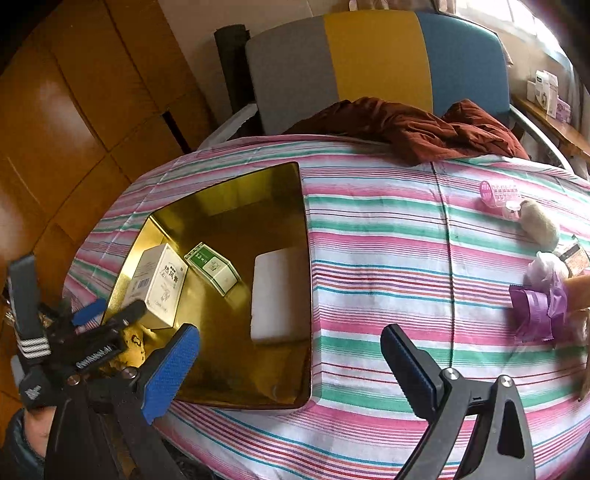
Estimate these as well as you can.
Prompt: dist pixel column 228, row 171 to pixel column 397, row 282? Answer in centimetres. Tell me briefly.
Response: The Euclidean distance from pixel column 228, row 171 to pixel column 397, row 282 measures 39.8 centimeters.

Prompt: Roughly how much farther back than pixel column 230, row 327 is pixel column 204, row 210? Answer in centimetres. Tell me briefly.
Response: The difference in camera distance, pixel column 204, row 210 minus pixel column 230, row 327, is 12.8 centimeters.

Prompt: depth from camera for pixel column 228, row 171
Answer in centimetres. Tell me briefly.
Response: The distance from the camera to pixel column 228, row 171 is 45.8 centimeters.

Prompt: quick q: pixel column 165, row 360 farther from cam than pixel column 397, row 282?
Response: Nope

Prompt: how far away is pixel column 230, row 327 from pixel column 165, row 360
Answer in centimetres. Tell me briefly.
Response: Measured in 3D, the distance from pixel column 165, row 360 to pixel column 230, row 327 is 15.6 centimeters.

